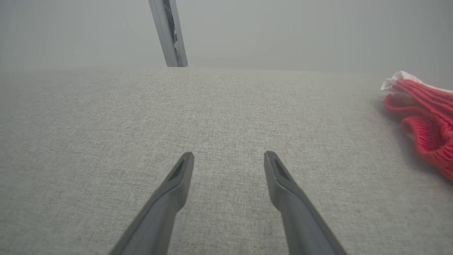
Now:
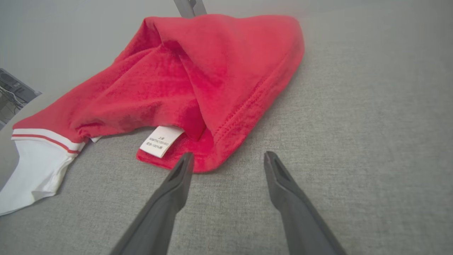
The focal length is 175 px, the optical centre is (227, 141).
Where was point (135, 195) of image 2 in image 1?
[50, 185]
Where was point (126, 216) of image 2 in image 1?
[32, 205]
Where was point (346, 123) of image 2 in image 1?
[260, 148]
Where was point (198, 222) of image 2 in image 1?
[107, 216]
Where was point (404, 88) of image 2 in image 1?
[308, 129]
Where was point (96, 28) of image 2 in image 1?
[72, 31]
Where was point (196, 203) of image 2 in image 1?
[112, 198]
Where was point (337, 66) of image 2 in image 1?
[266, 107]
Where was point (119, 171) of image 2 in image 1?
[41, 161]
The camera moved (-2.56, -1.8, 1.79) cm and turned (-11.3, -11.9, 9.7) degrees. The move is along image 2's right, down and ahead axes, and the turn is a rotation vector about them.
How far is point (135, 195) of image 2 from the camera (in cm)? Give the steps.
Same point in image 1: (50, 185)
Lens distortion: too large to triangulate
Depth by eye ≈ 13.9 cm
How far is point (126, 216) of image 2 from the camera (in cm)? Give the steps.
Same point in image 1: (32, 205)
Lens distortion: too large to triangulate
Depth by eye ≈ 13.2 cm
